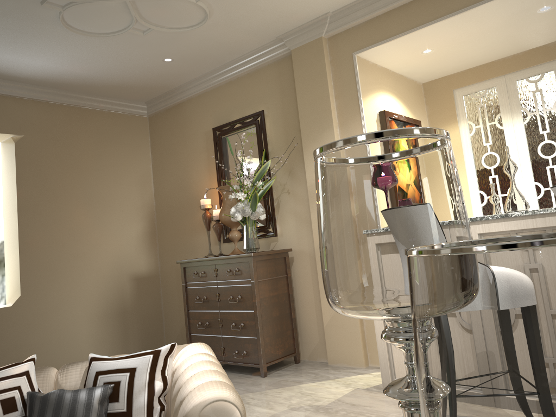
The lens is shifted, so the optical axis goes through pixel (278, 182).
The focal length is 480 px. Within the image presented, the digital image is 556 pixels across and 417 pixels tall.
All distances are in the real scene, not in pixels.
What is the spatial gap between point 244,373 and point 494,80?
287cm

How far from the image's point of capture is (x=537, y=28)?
10.4 feet

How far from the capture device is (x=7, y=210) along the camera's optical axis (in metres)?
3.89

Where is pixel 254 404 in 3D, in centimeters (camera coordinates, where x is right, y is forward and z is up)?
(-13, 261, -121)

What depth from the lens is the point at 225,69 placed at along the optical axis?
4064 mm

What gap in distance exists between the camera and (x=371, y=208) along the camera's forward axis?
2.37 feet

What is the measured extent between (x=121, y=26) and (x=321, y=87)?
1.40 metres

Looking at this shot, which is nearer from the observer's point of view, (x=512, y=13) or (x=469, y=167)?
(x=512, y=13)

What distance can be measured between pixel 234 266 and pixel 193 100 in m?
1.75

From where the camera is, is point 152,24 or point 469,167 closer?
point 152,24

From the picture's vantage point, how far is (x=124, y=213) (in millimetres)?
4459

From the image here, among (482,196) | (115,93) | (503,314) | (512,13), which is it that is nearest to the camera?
(503,314)

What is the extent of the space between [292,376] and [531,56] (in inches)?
112

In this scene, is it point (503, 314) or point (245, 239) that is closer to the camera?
point (503, 314)

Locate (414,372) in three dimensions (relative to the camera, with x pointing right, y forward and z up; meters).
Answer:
(0.22, 0.79, -0.31)

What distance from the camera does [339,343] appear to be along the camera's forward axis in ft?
10.6

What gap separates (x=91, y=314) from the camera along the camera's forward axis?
4066 mm

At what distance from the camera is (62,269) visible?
12.9ft

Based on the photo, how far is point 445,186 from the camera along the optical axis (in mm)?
738

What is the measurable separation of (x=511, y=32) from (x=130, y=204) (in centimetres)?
344

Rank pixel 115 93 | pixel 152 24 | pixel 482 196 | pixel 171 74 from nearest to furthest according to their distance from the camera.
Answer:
1. pixel 152 24
2. pixel 482 196
3. pixel 171 74
4. pixel 115 93

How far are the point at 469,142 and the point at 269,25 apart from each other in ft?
5.99

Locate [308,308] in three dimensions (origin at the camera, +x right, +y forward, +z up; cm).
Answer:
(22, 347, -91)
